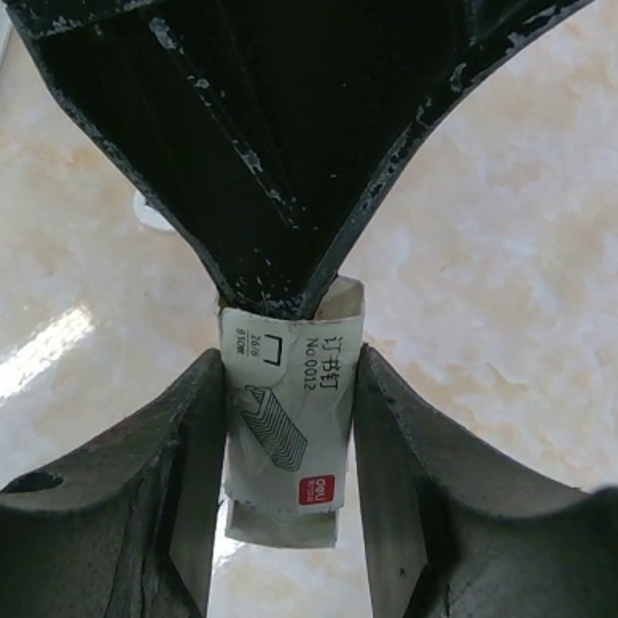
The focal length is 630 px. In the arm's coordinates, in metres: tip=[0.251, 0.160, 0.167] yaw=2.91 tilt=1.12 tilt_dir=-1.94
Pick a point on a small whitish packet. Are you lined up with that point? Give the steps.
Small whitish packet: pixel (292, 370)
Where the gripper would land, going straight down: (291, 360)
Gap right in the picture: about -0.005 m
Gap up in the picture: about -0.003 m
Picture right, in the arm's axes = (cos(yaw), sin(yaw)) = (cos(2.91), sin(2.91)) = (-0.973, 0.230)
Picture up, in the arm's axes = (-sin(yaw), cos(yaw)) = (-0.230, -0.973)
Move = gap right * picture right + gap up * picture up = -0.005 * (-0.973, 0.230) + (-0.003) * (-0.230, -0.973) = (0.006, 0.002) m
Goal = tip + move = (0.251, 0.160) + (0.006, 0.002) = (0.257, 0.162) m
Distance to move = sqrt(0.006^2 + 0.002^2) = 0.006 m
Lined up (within 0.02 m)? 0.006 < 0.02, so yes
